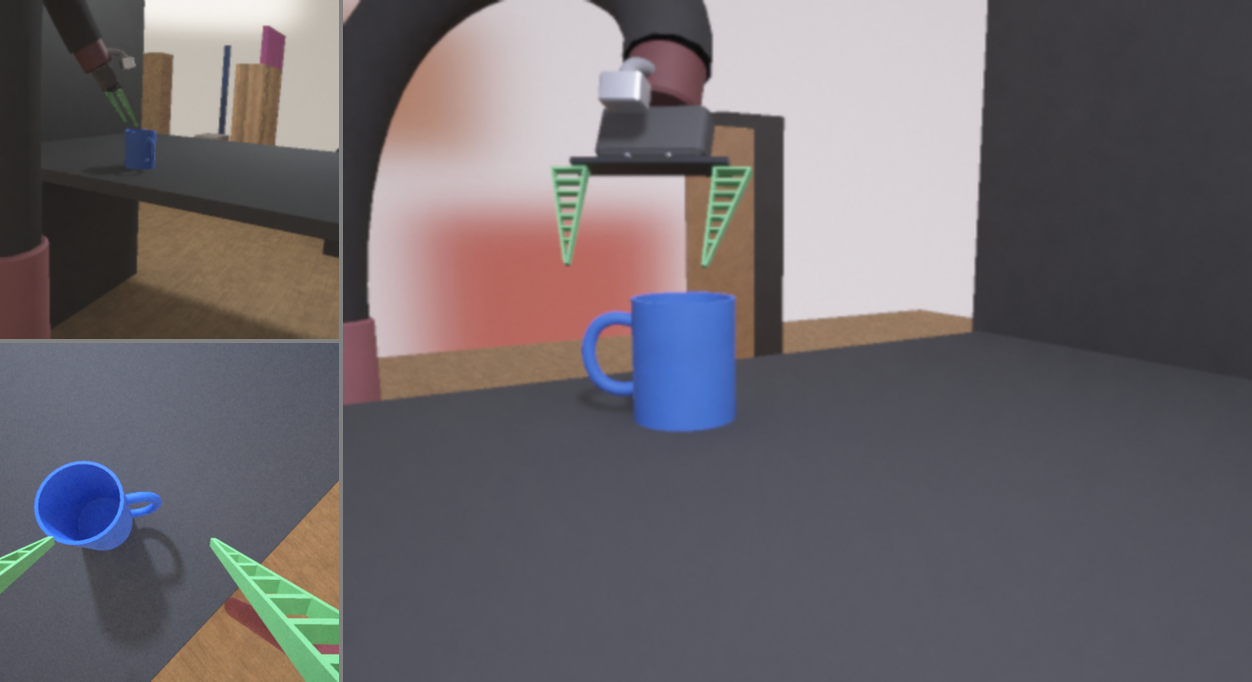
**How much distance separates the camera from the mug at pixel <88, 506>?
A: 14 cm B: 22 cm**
B

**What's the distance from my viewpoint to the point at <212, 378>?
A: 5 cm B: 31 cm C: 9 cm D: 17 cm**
B

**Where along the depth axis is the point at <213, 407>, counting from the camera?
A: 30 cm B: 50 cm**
A

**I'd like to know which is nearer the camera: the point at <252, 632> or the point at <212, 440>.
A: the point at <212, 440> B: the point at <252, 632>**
A

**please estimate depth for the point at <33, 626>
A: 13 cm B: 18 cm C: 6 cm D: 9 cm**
B

